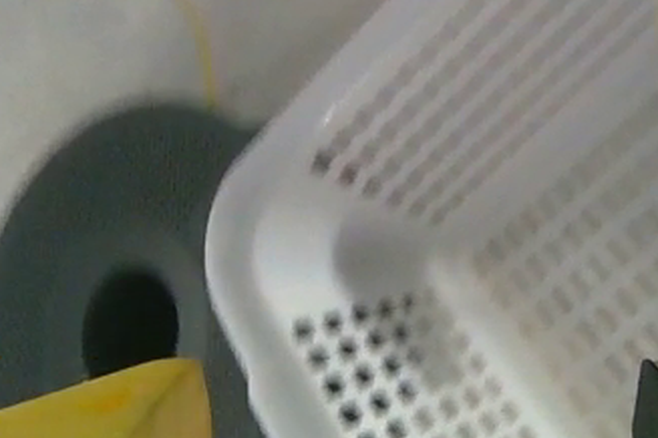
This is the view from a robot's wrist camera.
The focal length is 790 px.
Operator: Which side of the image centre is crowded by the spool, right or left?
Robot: left
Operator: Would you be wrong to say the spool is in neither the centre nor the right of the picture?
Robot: no
